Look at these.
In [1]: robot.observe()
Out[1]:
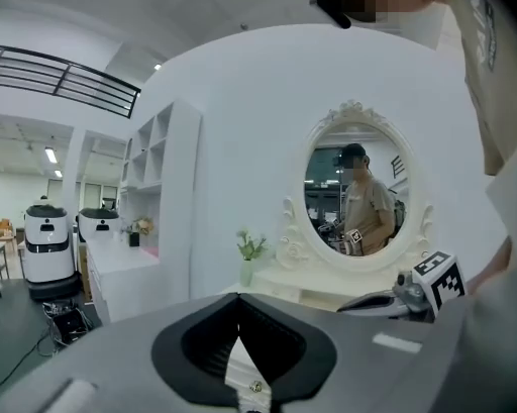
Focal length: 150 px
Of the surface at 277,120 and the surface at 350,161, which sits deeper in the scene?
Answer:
surface at 277,120
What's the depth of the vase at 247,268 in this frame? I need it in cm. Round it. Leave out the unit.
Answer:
65
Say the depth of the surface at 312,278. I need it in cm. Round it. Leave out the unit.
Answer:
59
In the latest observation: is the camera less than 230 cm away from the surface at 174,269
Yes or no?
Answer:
Yes
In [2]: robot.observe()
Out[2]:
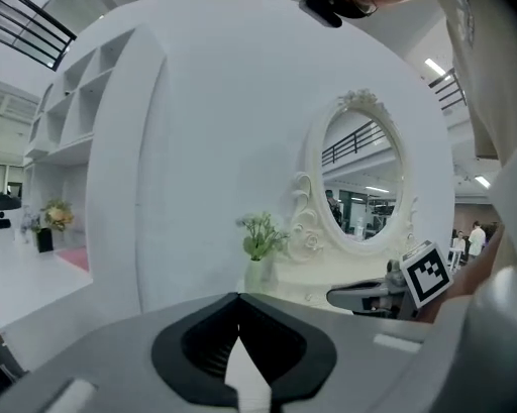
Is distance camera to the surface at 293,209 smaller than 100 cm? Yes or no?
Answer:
Yes
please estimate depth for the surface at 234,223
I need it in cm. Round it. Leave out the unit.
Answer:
60
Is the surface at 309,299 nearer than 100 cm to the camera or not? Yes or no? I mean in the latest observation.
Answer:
Yes
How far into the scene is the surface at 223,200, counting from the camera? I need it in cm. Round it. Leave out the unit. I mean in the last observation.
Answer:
60
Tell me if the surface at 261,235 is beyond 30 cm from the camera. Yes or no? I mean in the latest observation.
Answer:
Yes
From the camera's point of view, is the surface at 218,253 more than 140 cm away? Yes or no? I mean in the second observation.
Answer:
No
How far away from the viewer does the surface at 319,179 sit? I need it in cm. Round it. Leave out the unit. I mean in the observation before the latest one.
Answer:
68
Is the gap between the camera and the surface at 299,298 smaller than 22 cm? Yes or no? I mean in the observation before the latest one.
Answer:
No
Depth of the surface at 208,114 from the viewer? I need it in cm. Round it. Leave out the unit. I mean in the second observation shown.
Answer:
60
